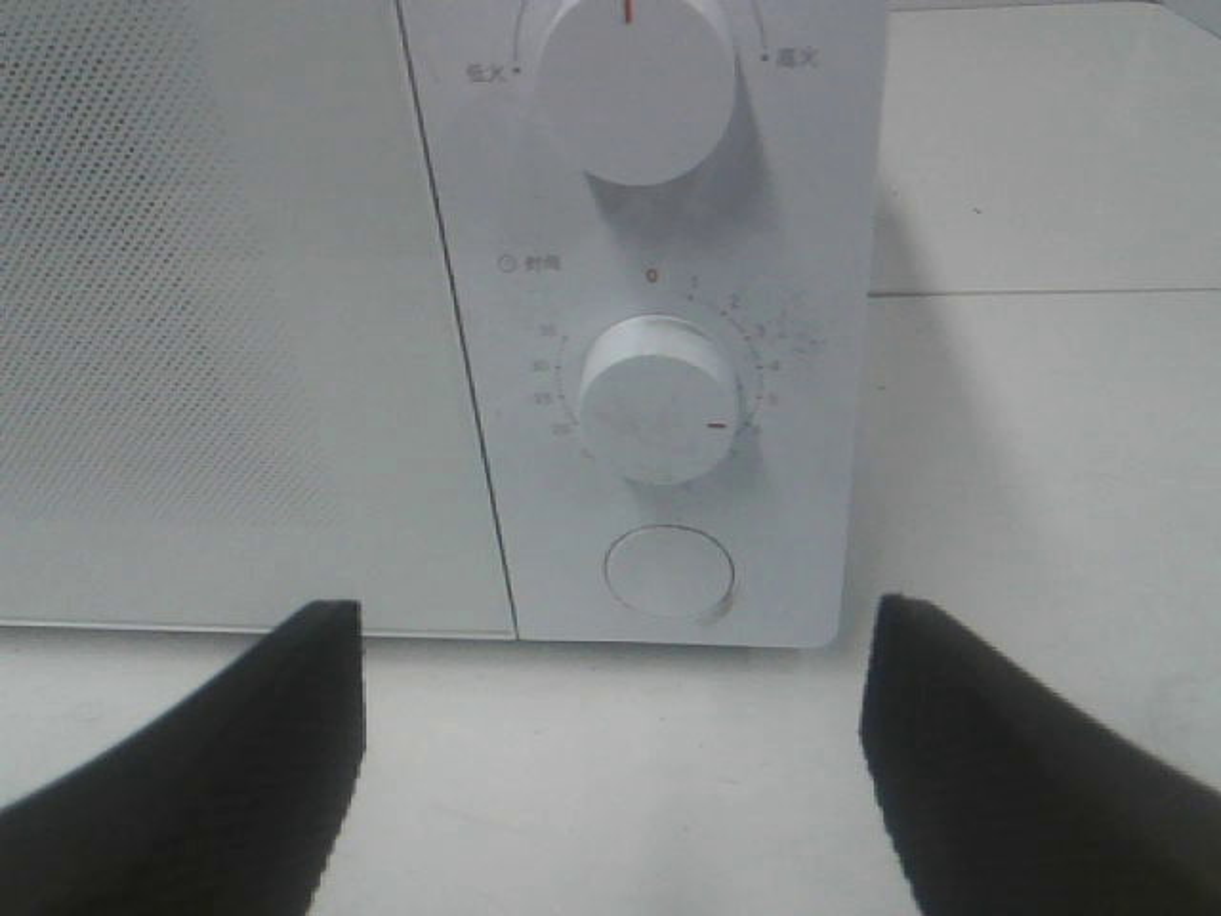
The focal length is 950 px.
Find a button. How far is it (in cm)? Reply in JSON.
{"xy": [668, 571], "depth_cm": 26.7}
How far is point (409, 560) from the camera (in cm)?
27.8
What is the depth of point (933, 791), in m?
0.100
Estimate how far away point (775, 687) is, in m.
0.291
